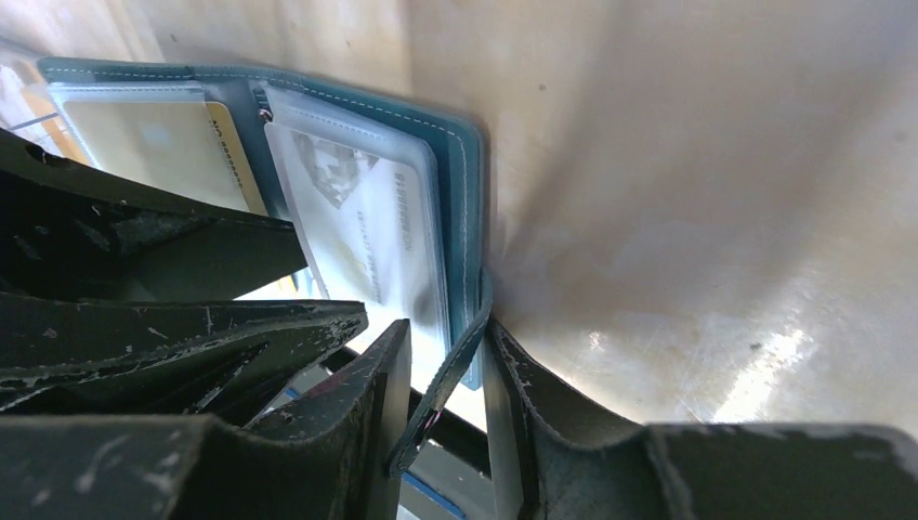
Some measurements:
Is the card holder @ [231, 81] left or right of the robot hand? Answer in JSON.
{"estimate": "left"}

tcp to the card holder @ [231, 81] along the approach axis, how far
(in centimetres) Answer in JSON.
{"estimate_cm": 4.9}

